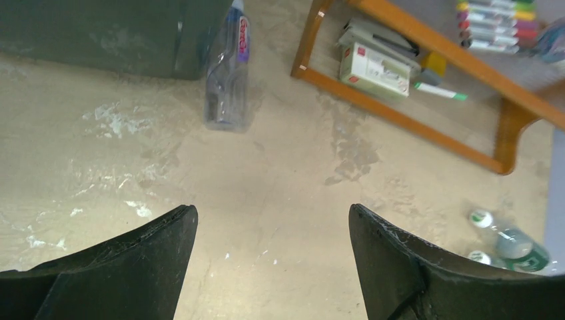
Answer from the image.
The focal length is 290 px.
The spot at (432, 13) and the spot at (10, 203) differ in depth, and the closer of them is the spot at (10, 203).
The spot at (532, 158) sits 26 inches from the camera.
From the viewpoint of this photo, the spot at (374, 257) is 4 inches away.
Between the spot at (57, 257) and the spot at (410, 211), the one that lies farther from the camera is the spot at (410, 211).
Along the camera's viewing axis, the spot at (64, 70) is 14 inches out.
The vector from the spot at (64, 70) to the spot at (410, 211) has a length of 22 inches.
The 3D distance between the spot at (532, 158) and the spot at (57, 257) comes to 36 inches.
